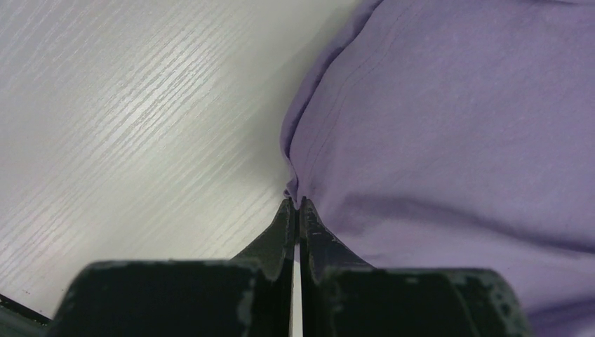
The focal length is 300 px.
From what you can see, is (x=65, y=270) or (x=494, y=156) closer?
(x=65, y=270)

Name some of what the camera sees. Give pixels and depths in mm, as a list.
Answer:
- purple t-shirt (457, 140): 196 mm

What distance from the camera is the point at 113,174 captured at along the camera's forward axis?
16.7cm

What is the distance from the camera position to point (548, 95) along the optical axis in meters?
0.198

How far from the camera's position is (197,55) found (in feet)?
0.510

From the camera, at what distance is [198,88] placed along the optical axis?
0.161 m

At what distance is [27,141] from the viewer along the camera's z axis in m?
0.154

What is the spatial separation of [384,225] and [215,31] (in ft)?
0.501

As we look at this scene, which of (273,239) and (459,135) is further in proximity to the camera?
(459,135)

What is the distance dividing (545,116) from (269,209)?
19.4 cm

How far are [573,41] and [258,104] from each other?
0.201 metres

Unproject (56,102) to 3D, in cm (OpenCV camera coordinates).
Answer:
(-12.4, -3.4, 15.1)

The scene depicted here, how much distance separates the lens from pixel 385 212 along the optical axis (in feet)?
0.656

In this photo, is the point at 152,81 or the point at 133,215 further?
the point at 133,215

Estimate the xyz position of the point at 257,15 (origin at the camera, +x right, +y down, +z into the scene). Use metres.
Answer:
(-0.023, -0.079, 0.155)

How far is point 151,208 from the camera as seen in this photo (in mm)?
177

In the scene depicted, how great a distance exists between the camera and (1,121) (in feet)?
0.491

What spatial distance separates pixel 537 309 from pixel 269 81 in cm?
29.8
